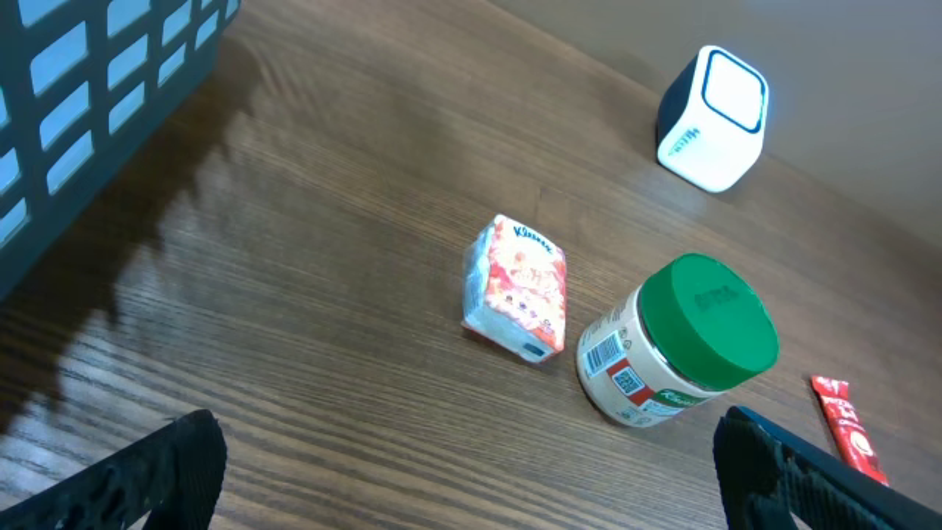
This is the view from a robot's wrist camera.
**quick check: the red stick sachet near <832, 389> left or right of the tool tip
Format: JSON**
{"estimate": "right"}

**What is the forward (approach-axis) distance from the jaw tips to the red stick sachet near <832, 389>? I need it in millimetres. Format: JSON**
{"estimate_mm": 217}

